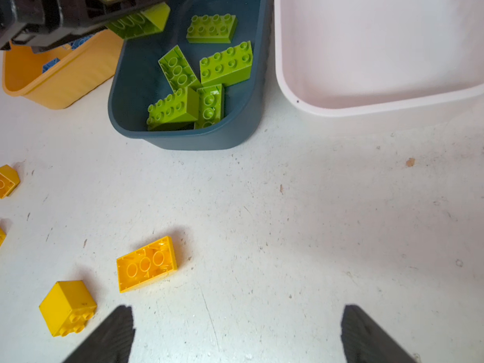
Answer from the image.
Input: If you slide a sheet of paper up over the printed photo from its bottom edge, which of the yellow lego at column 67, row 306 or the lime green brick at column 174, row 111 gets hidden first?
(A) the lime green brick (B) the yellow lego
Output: (B) the yellow lego
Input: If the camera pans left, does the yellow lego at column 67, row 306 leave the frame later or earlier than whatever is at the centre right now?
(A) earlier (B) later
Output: (B) later
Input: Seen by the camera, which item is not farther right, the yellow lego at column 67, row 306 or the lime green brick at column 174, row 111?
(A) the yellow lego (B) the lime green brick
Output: (A) the yellow lego
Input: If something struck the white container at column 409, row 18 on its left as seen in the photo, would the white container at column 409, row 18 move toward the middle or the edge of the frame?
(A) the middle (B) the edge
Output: (B) the edge
